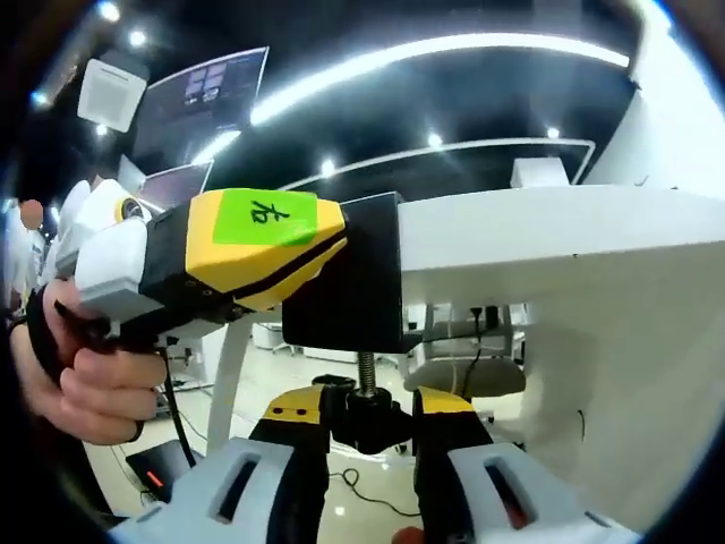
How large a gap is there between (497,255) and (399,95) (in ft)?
9.31

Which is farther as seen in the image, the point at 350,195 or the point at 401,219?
the point at 350,195

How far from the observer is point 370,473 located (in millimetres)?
733

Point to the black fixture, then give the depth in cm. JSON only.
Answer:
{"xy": [346, 278], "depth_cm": 8.1}

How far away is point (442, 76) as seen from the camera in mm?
1780

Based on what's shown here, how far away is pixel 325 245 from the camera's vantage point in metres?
0.07

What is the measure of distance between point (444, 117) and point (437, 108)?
17.0 centimetres

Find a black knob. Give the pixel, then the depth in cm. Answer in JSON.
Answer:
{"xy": [365, 415], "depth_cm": 8.8}

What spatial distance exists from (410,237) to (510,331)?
119.9 centimetres

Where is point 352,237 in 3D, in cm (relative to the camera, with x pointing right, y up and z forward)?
(-0.7, 1.2, 8.0)

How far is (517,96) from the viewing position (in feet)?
5.88

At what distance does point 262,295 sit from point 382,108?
9.665 ft

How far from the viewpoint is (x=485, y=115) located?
7.221 ft

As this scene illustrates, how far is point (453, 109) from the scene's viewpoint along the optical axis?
7.286ft

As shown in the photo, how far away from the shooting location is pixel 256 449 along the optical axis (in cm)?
5.1

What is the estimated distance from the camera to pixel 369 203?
3.14 inches

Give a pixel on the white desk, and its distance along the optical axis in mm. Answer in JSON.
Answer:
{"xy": [544, 244], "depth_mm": 60}

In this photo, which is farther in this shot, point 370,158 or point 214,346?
point 370,158

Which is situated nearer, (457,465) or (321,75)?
(457,465)

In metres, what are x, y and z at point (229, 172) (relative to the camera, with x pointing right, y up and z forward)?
(-2.385, 1.652, 3.189)
